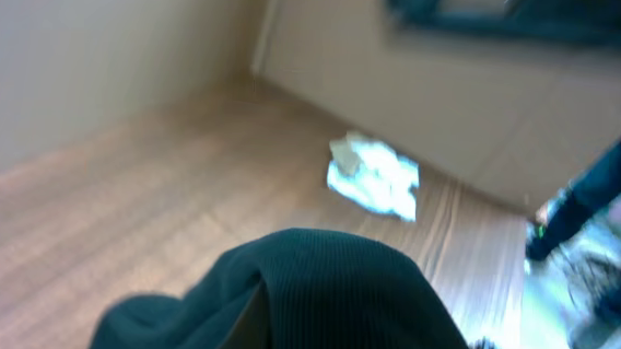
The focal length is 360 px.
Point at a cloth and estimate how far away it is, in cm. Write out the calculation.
Position in the image: (373, 176)
Edge pixels: (331, 161), (411, 189)
Span in pixels = sqrt((411 - 331)^2 + (189 - 161)^2) = 85 px
Actual span: about 17.1 cm
Depth = focal length * actual span / span in pixels = 360 * 17.1 / 85 = 72.4 cm
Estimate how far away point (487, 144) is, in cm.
77.5
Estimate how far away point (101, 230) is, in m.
0.517
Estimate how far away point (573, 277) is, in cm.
176.4
